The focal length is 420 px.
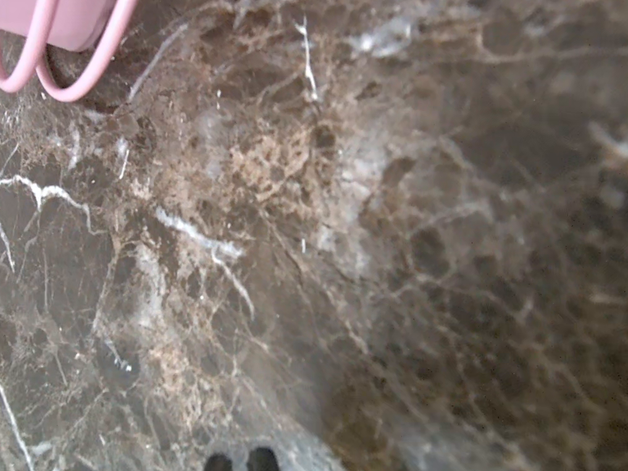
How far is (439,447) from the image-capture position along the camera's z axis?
9.6 cm

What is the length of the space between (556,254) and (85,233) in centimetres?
17.8

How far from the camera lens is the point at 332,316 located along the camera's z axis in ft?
0.37

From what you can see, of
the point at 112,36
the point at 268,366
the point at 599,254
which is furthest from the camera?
the point at 112,36

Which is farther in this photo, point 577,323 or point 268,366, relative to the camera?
point 268,366

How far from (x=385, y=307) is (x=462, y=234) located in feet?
0.08

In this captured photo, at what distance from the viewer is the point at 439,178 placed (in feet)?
0.34

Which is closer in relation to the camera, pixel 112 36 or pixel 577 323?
pixel 577 323

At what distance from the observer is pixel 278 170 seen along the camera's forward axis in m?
0.13

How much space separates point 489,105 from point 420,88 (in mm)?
16

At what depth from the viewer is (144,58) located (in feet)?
0.56

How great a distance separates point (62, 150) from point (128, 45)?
67mm

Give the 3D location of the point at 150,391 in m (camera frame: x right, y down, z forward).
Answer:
(-0.061, 0.054, 0.146)

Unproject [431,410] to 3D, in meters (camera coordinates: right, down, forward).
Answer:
(0.025, 0.036, 0.097)

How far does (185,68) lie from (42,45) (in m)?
0.05

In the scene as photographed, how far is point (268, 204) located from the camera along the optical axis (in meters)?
0.13

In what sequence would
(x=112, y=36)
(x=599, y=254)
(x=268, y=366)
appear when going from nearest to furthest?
(x=599, y=254), (x=268, y=366), (x=112, y=36)

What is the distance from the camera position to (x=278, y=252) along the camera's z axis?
123mm

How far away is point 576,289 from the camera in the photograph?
0.09 m

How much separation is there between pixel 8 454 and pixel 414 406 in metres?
0.23

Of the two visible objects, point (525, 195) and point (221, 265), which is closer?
point (525, 195)

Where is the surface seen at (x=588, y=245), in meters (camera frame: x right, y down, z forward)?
(0.050, 0.002, 0.087)

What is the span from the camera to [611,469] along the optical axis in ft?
0.27
